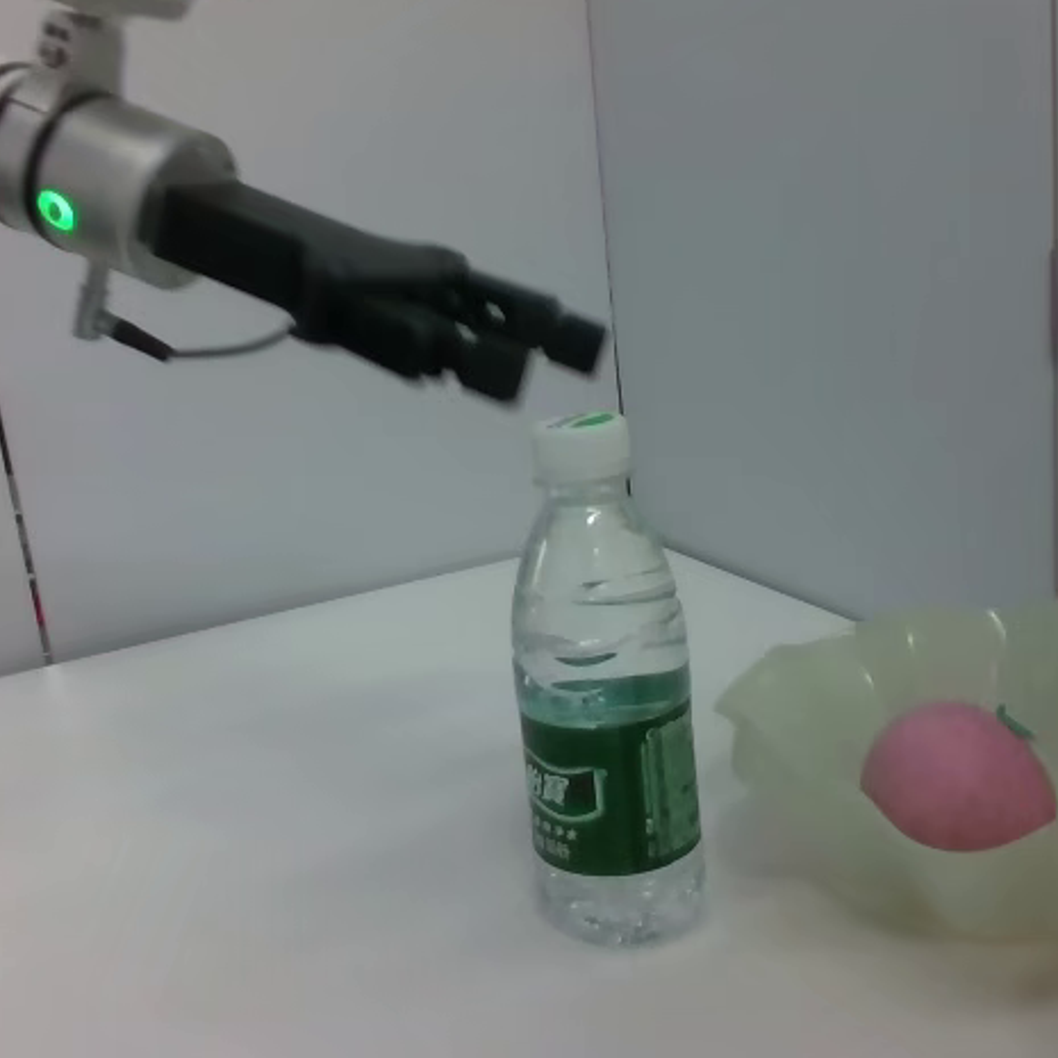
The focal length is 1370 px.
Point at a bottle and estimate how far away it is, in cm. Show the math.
Location: (606, 695)
Edge pixels: (582, 416), (621, 942)
Size in pixels = √((621 - 582)² + (942 - 416)²) = 527 px
Real size ≈ 18.1 cm
Distance = focal length · real size / size in pixels = 1370 · 18.1 / 527 = 47.1 cm
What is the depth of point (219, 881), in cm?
55.3
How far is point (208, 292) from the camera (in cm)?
83.8
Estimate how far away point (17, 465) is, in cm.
81.6
